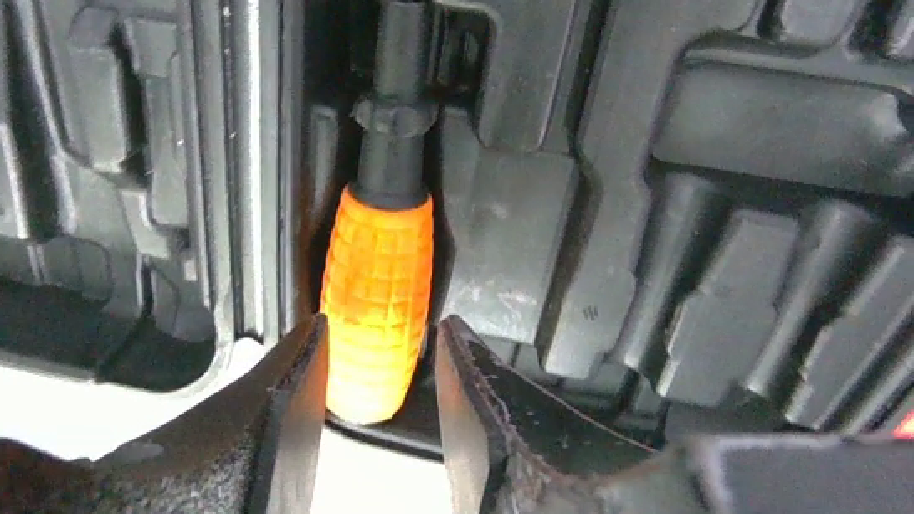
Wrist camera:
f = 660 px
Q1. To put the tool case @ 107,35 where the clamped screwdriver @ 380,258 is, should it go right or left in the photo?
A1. right

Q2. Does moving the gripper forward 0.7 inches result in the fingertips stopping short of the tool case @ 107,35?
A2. yes

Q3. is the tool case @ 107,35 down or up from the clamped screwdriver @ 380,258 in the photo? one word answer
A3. up

